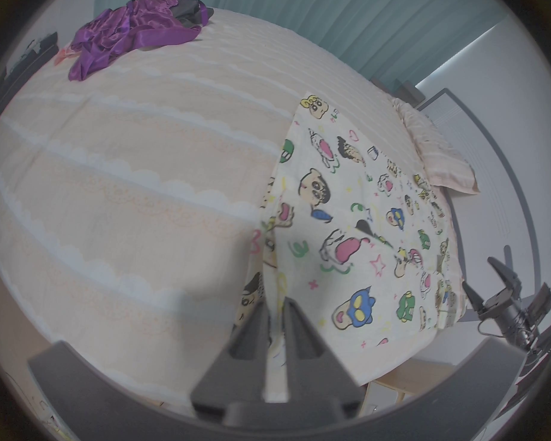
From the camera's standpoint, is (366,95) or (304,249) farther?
(366,95)

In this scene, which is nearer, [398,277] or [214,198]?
[214,198]

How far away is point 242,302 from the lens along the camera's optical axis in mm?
100

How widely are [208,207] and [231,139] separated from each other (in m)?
0.074

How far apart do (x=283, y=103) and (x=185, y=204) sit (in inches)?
7.52

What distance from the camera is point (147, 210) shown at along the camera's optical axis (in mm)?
92

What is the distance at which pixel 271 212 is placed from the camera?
0.124 metres

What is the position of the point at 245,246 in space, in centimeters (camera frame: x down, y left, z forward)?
(1.9, 2.2, 11.4)

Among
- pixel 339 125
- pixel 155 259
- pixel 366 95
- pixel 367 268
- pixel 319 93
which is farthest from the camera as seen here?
pixel 366 95

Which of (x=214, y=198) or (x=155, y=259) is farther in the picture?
(x=214, y=198)

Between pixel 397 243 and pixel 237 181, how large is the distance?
9.37 inches

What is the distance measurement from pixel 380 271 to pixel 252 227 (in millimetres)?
142

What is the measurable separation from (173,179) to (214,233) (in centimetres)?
5.5

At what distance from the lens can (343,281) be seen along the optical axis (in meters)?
0.121

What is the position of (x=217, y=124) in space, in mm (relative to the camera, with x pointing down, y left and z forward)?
(-97, 59, 136)

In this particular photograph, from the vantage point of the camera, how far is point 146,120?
4.18 inches

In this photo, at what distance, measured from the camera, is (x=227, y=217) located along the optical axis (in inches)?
4.52

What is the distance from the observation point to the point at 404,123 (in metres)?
0.577

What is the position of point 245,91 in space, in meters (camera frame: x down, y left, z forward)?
(-0.173, 0.040, 0.168)

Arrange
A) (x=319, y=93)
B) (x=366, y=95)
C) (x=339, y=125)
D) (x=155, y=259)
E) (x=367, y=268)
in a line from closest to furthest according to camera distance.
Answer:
(x=155, y=259)
(x=367, y=268)
(x=339, y=125)
(x=319, y=93)
(x=366, y=95)

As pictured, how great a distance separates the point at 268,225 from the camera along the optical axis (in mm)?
120

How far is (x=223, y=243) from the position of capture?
10.8 cm

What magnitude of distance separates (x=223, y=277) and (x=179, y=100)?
186 mm
